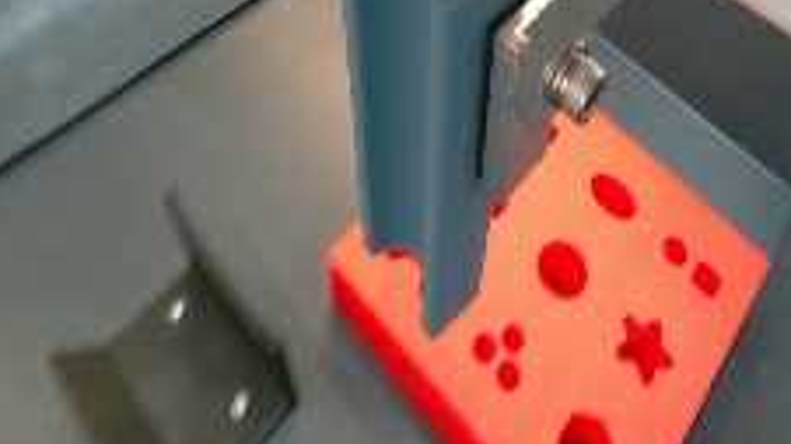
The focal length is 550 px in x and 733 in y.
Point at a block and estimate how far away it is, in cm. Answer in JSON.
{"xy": [614, 302], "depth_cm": 37.4}
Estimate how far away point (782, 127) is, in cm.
48.1
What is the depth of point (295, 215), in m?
0.450
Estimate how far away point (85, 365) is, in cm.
35.9
